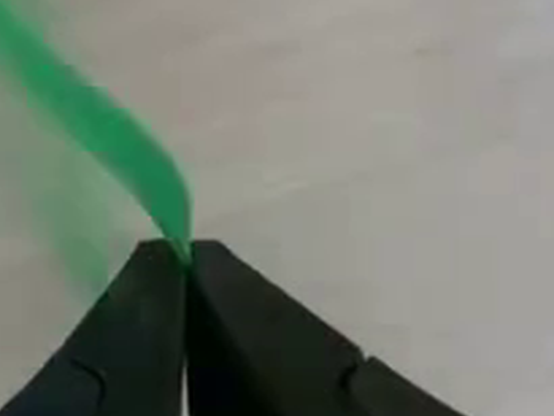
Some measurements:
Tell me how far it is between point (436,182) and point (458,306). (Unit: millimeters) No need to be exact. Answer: 24 millimeters
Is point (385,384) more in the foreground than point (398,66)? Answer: yes
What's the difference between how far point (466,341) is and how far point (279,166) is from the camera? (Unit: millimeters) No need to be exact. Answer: 24 millimeters
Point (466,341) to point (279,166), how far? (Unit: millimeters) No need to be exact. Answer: 51 millimeters
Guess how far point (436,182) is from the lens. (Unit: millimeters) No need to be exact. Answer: 160 millimeters
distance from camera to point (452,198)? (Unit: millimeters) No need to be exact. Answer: 162 millimeters
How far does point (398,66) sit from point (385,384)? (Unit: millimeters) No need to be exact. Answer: 85 millimeters
